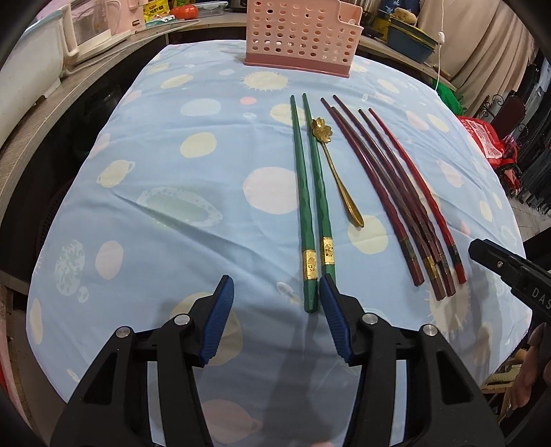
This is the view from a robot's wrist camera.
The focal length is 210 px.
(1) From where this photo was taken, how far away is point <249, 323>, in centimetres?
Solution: 11.6 cm.
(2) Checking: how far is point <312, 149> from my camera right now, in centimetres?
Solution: 18.5 cm.
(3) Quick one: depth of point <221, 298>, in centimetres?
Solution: 9.7 cm.
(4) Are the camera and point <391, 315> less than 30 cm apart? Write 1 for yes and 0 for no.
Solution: 1
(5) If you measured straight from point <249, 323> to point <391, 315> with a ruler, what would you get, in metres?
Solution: 0.098 m.
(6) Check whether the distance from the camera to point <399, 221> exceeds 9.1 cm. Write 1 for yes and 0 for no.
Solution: 1
